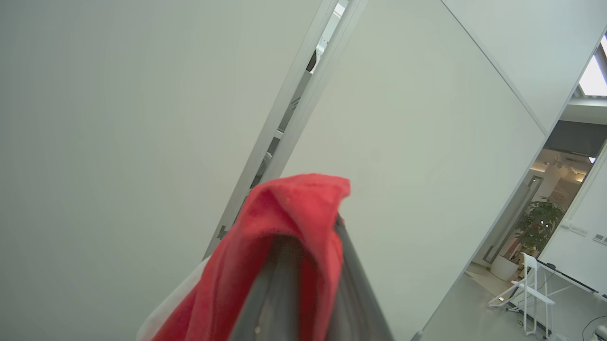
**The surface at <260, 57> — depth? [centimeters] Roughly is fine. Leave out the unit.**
47

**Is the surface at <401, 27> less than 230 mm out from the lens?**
No.

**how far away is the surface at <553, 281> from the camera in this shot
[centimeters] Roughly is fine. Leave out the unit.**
228

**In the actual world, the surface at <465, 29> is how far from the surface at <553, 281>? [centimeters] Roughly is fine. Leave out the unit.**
316

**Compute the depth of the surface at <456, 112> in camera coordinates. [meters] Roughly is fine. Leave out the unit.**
0.70

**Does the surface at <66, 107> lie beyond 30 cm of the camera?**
Yes.

